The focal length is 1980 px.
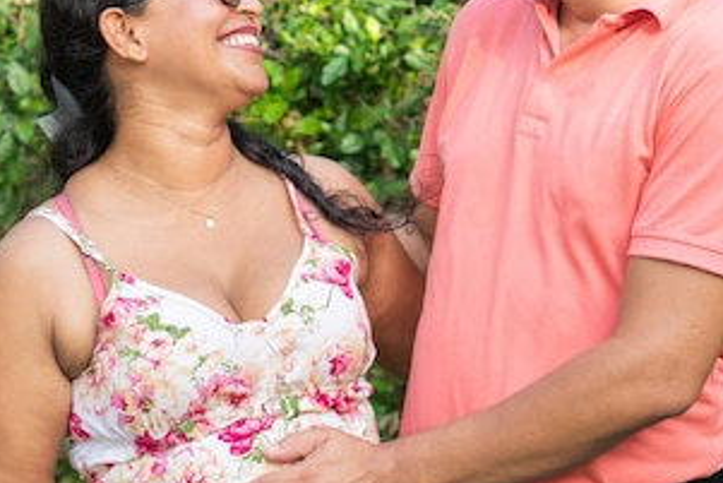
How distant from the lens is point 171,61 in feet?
9.20

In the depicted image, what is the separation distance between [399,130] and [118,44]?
7.50ft

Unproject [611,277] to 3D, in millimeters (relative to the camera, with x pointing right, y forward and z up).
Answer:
(315, 2508, -45)

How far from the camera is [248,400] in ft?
8.78

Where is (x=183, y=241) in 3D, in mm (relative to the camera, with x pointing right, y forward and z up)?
(-250, 2776, 0)

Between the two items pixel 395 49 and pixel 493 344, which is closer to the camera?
pixel 493 344

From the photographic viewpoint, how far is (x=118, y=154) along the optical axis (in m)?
2.86

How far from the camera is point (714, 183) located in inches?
93.7

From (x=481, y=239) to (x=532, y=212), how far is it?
0.09 m

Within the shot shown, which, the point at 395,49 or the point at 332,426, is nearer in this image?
the point at 332,426

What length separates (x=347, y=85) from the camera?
16.8 feet

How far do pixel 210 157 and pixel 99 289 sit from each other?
296mm

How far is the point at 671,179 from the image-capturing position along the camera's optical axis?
240 cm

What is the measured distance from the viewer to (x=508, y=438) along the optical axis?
8.12 feet

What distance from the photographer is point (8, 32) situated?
18.2 ft

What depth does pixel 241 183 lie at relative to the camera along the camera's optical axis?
2898mm

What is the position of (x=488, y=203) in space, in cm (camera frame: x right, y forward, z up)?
(17, 260, 5)

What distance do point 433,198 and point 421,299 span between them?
170 millimetres

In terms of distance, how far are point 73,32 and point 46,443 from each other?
60 cm

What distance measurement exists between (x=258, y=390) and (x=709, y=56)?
0.75 m

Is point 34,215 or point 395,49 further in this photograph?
point 395,49
